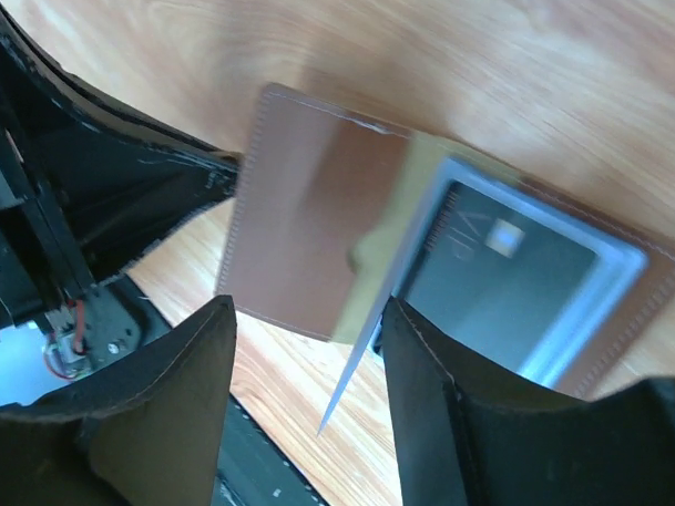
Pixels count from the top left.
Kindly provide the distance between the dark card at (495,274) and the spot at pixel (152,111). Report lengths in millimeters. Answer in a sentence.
They're about 206 mm apart.
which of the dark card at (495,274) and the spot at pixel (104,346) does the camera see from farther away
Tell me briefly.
The spot at pixel (104,346), by depth.
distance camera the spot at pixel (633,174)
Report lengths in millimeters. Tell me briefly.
Roughly 153 mm from the viewpoint.
